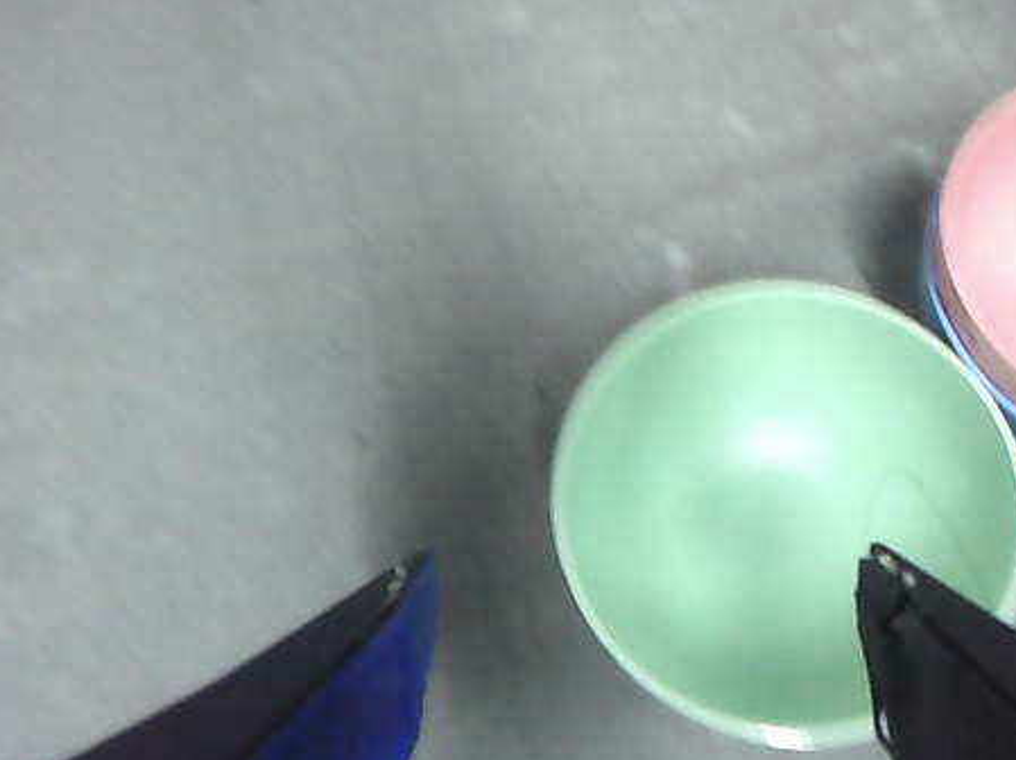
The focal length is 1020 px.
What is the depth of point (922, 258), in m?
0.450
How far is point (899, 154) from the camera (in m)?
0.473
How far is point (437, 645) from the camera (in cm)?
38.4
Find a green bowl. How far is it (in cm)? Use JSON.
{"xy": [772, 428], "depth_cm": 39.8}
